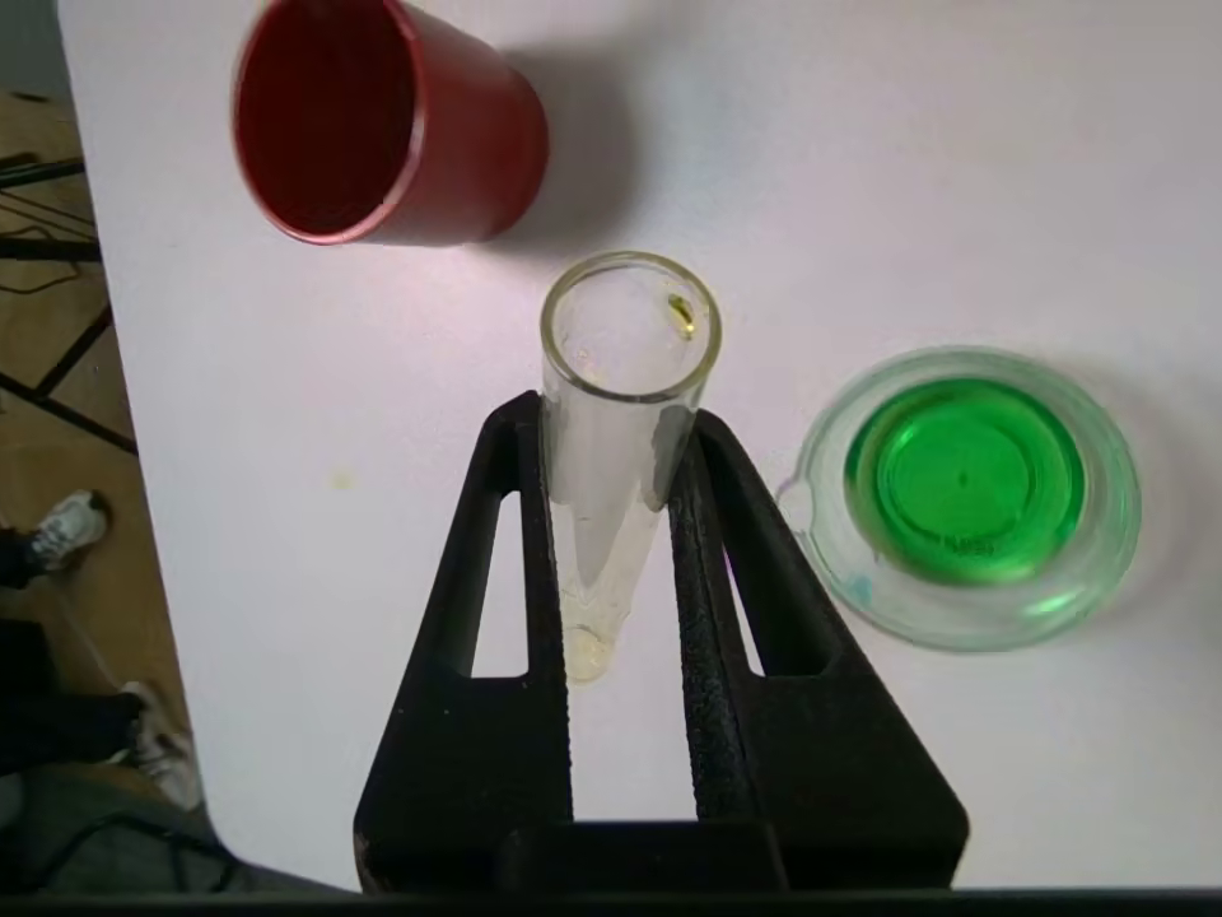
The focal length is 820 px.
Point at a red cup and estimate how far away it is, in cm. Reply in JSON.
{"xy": [390, 119], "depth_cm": 32.6}
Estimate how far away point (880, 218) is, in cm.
27.0
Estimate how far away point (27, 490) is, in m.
1.933
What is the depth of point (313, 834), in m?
0.457
